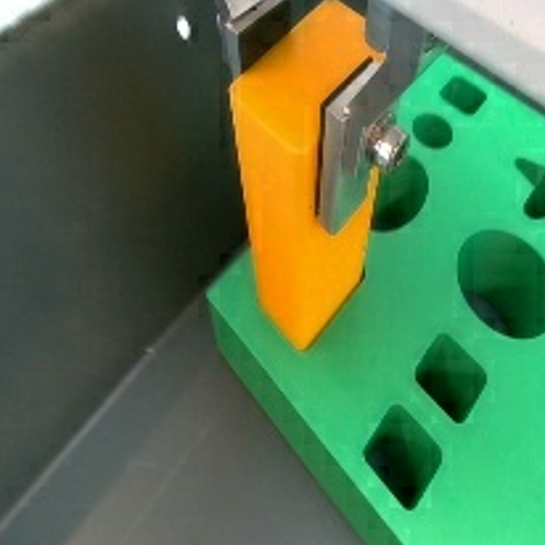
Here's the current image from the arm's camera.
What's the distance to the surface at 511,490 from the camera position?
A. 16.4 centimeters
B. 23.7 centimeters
A
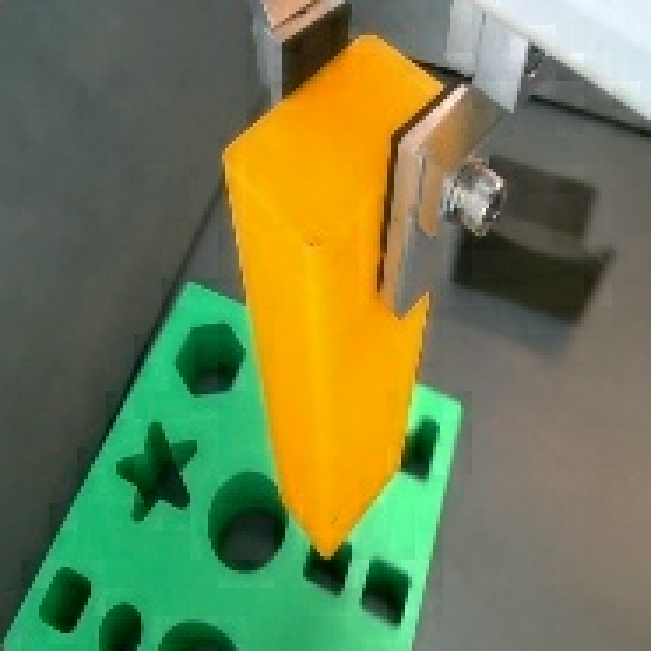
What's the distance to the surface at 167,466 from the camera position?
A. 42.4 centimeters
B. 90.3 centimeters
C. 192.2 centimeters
A
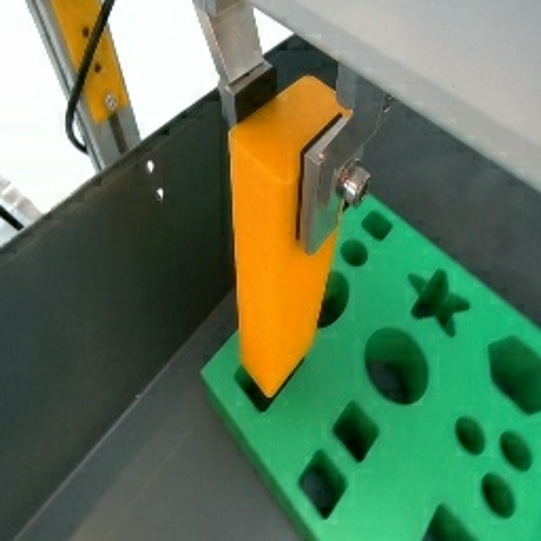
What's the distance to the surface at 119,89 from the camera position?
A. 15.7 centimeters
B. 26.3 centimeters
B
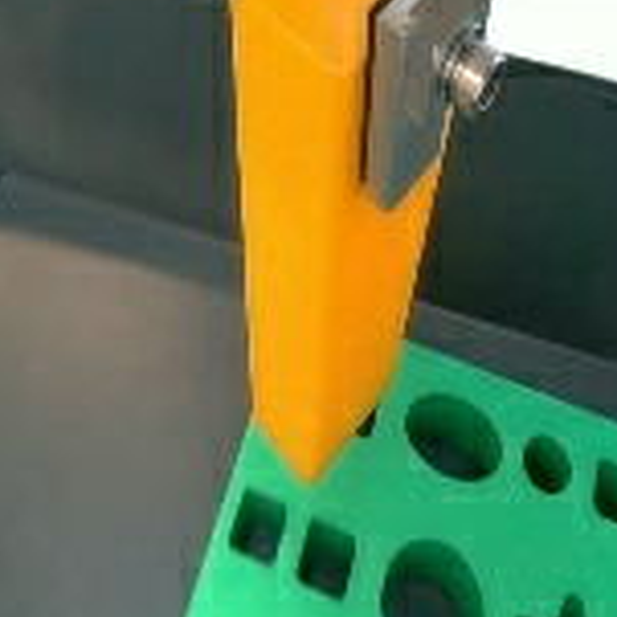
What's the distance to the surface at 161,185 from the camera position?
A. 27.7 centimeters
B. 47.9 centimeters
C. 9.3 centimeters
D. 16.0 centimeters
B
